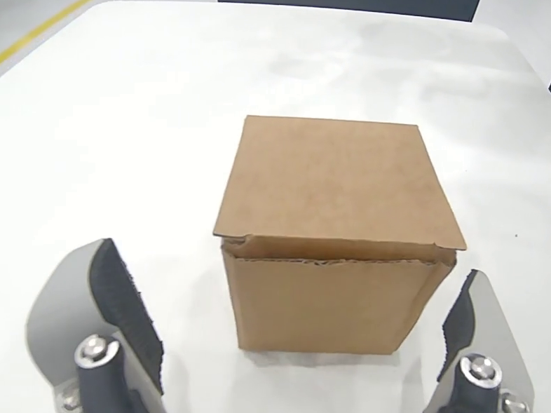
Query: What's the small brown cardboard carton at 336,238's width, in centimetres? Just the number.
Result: 8.0
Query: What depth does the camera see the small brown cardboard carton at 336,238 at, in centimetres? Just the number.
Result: 10.1
